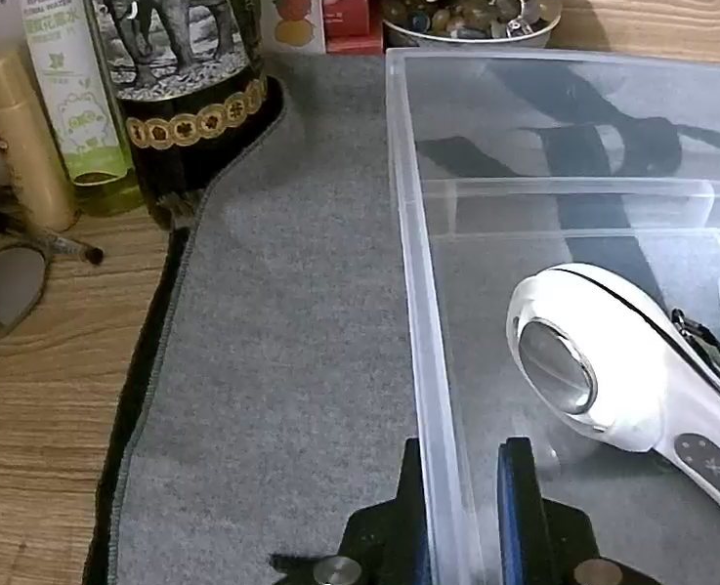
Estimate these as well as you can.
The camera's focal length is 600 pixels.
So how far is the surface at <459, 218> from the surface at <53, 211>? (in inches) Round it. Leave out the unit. 8
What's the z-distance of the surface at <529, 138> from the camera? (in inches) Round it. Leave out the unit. 8
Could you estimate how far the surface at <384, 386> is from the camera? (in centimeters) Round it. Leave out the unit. 19
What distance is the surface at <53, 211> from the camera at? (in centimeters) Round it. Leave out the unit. 28
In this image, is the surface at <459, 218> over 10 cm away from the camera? Yes.
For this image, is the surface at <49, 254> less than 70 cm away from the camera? Yes.
